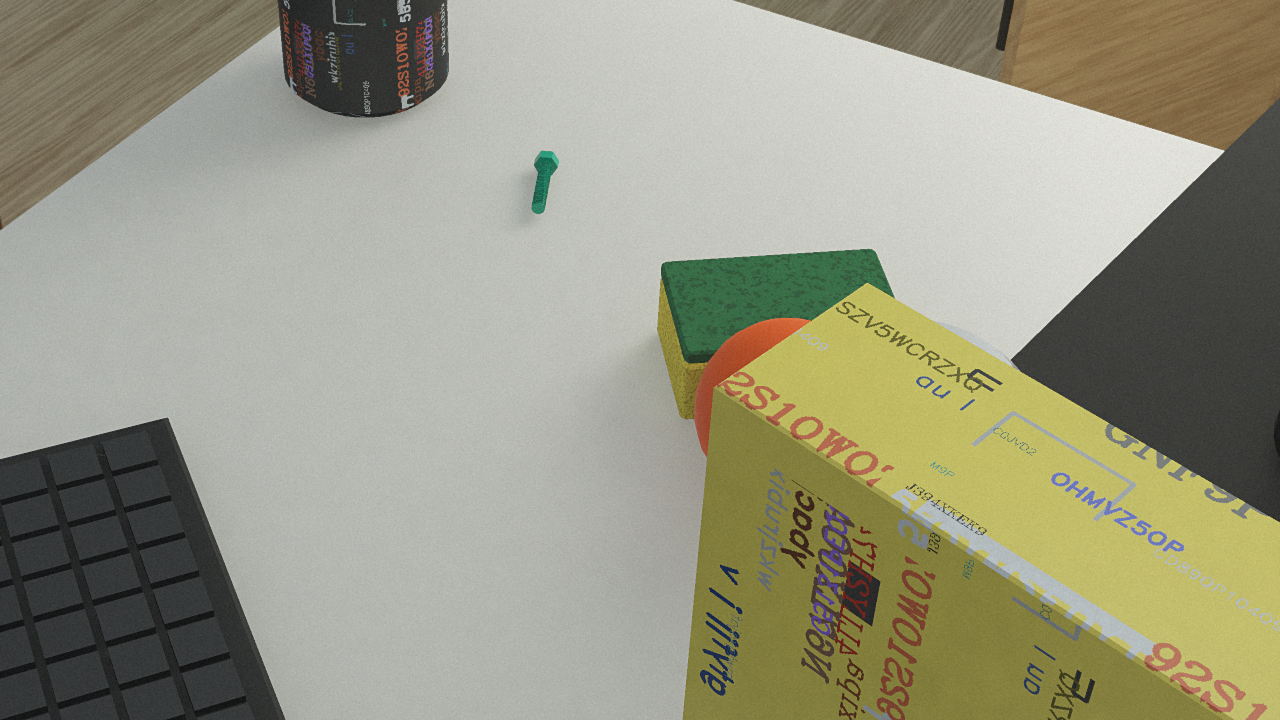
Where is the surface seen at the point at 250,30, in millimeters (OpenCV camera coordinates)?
(-526, -445, 2565)

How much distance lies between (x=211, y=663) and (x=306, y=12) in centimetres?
33.6

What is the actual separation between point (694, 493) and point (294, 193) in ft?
0.800

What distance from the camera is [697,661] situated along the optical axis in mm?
480

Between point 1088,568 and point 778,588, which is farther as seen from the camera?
point 778,588

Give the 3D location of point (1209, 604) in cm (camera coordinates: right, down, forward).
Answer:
(11.4, 4.9, 37.9)

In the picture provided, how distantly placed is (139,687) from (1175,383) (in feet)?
1.346

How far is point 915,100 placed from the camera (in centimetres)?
89.7

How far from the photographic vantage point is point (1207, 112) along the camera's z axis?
69.37 inches

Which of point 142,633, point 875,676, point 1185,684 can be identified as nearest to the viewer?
point 1185,684

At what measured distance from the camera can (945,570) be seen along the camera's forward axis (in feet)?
1.296

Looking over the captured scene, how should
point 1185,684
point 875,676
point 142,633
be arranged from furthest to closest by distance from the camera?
point 142,633, point 875,676, point 1185,684

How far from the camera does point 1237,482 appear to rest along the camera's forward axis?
0.707 metres

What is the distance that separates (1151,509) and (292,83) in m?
0.560

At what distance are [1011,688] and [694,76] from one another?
54.9 centimetres

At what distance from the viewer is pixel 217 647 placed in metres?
0.604

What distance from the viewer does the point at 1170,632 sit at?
14.67 inches

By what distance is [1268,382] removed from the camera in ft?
2.467

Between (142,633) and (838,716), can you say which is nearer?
(838,716)

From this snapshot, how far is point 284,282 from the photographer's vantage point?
77.2 cm

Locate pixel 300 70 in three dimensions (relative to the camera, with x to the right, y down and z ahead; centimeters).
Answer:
(-15.3, -13.0, 85.4)
